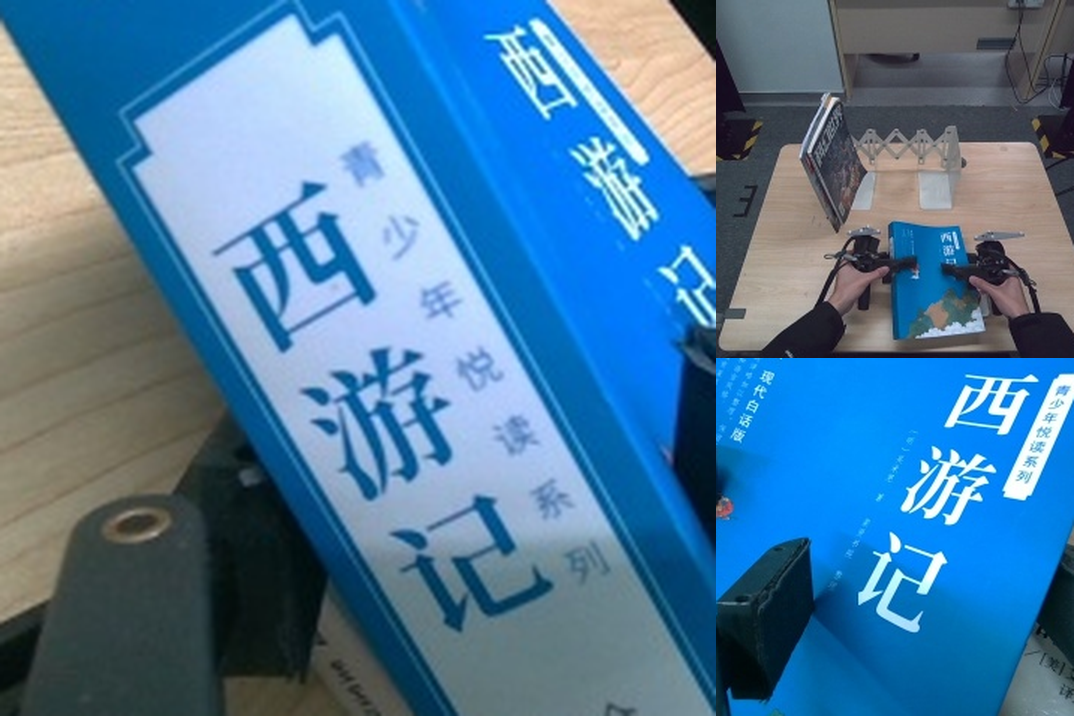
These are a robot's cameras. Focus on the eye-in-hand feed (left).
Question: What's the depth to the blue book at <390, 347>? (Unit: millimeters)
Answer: That's 69 millimeters.

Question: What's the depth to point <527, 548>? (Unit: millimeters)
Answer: That's 70 millimeters.

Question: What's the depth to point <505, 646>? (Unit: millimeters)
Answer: That's 73 millimeters.

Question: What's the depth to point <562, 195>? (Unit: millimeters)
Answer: That's 153 millimeters.

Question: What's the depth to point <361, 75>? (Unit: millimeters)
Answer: That's 62 millimeters.

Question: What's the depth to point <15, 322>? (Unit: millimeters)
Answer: That's 129 millimeters.

